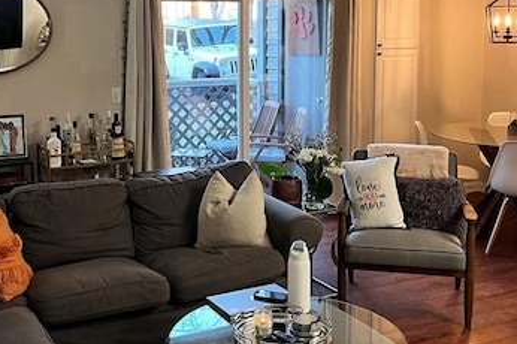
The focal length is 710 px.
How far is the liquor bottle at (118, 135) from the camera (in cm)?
522.9
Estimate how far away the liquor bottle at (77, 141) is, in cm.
513.7
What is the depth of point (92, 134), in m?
5.36
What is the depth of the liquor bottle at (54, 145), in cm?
496.9
